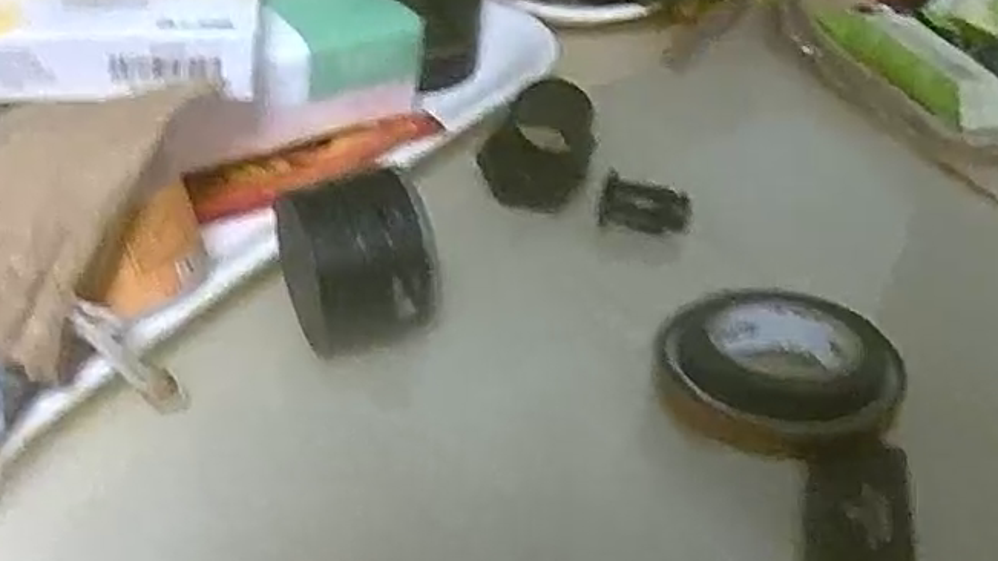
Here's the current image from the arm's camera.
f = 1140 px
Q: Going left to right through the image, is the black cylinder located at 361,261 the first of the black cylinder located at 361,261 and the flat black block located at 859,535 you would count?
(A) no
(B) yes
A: (B) yes
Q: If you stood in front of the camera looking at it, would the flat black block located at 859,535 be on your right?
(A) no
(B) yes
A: (A) no
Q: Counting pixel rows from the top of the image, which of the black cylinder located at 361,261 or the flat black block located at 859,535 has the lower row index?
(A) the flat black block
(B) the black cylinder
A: (B) the black cylinder
